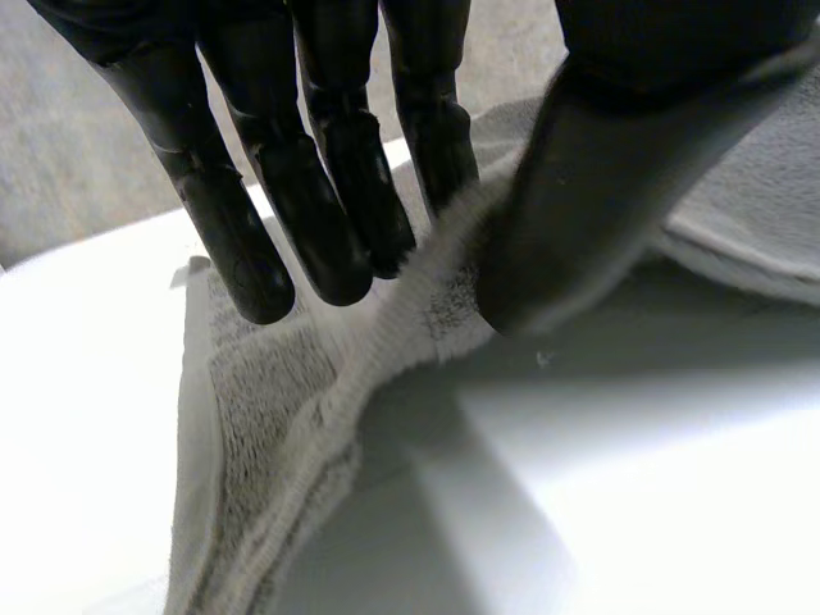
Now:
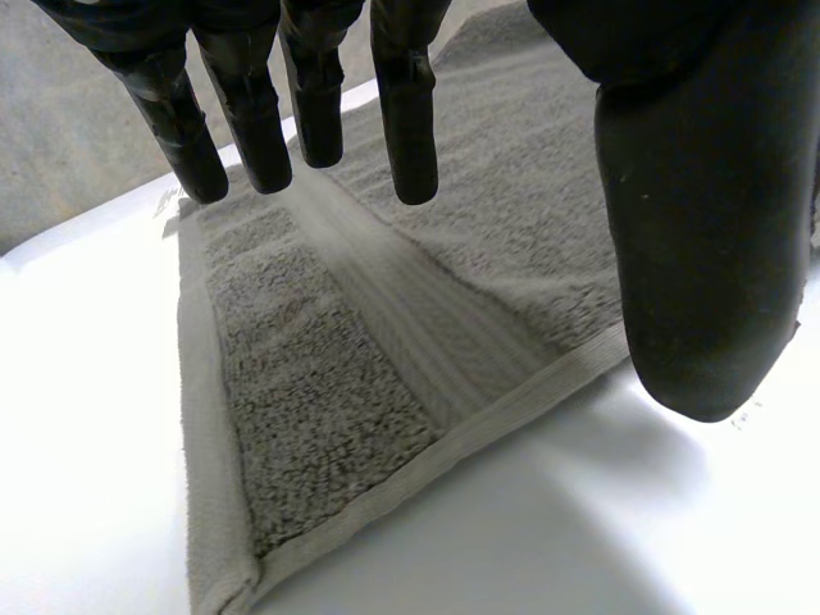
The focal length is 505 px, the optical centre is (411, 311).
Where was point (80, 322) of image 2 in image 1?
[76, 366]
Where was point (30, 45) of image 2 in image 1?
[70, 72]
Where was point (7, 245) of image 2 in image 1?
[13, 258]
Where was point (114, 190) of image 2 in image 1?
[129, 216]
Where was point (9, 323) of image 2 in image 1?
[2, 353]
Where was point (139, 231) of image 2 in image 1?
[148, 268]
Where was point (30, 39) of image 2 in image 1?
[71, 66]
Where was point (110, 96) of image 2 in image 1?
[140, 127]
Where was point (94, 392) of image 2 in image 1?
[80, 455]
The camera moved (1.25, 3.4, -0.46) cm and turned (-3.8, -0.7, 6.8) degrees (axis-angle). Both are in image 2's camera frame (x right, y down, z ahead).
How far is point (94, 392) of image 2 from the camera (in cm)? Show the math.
In image 1: (80, 455)
Lens distortion: small
With the camera's turn undone = (80, 455) rotated by (3.8, 0.7, -6.8) degrees = (112, 455)
Parallax in y = 455 - 392 = 63 px
Pixels from centre = 455 - 311 = 144 px
Depth = (focal length × move down - pixels from centre × move ahead) / parallax = (505 × 3.4 - 144 × (-0.46)) / 63 = (1717 - (-66.24)) / 63 = 1783.24 / 63 = 28.3 cm
